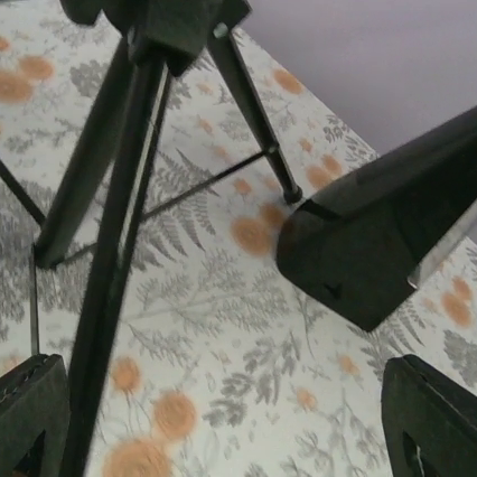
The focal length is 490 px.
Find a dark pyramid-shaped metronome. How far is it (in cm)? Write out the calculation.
Location: (402, 214)
Edges: (368, 162), (454, 248)
Apparent span = √((454 − 368)² + (248 − 162)²) = 122 px
Actual span ≈ 9.1 cm
Depth = focal length × actual span / apparent span = 490 × 9.1 / 122 = 36.5 cm
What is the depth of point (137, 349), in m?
0.310
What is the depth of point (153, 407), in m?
0.293
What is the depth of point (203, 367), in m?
0.326
